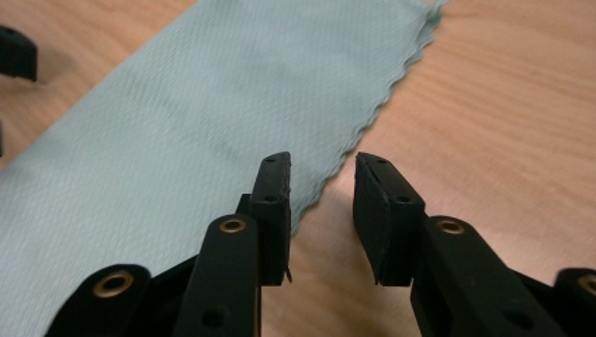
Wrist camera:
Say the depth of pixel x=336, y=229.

11 centimetres

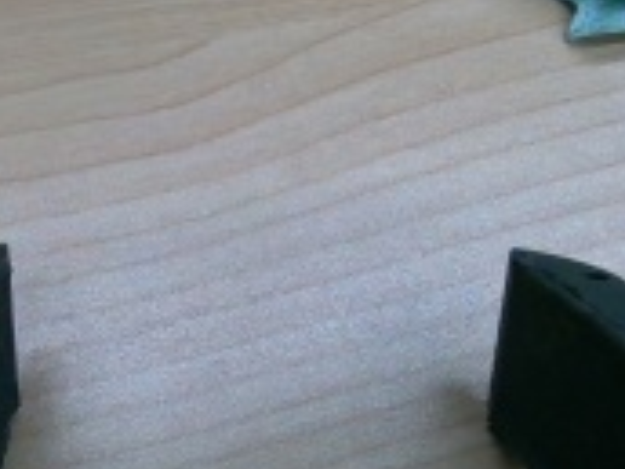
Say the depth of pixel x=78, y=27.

14 centimetres

